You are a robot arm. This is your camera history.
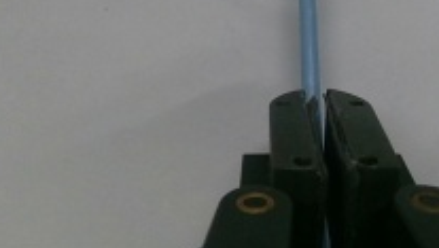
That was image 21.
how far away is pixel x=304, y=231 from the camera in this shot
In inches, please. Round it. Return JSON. {"result_in": 3}
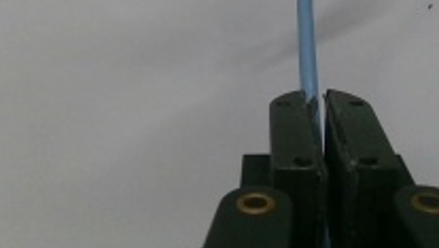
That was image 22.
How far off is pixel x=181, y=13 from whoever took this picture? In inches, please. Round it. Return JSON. {"result_in": 7}
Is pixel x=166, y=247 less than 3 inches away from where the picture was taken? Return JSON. {"result": false}
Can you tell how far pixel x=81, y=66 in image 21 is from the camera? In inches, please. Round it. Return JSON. {"result_in": 5}
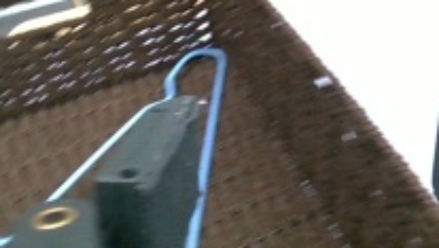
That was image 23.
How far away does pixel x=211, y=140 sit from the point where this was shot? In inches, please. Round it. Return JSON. {"result_in": 13}
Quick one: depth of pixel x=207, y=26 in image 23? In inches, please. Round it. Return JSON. {"result_in": 15}
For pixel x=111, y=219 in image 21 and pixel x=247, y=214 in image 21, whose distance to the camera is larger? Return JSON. {"result": "pixel x=111, y=219 in image 21"}
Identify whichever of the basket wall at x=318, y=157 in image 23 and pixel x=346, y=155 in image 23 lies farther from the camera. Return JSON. {"result": "basket wall at x=318, y=157 in image 23"}
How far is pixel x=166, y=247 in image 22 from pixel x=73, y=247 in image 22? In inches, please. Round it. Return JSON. {"result_in": 1}
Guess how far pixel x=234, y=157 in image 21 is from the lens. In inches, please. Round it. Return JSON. {"result_in": 4}
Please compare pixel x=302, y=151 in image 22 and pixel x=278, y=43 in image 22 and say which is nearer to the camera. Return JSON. {"result": "pixel x=302, y=151 in image 22"}
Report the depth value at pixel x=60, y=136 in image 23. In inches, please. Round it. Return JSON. {"result_in": 14}
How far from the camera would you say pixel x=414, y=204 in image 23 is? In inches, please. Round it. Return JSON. {"result_in": 7}
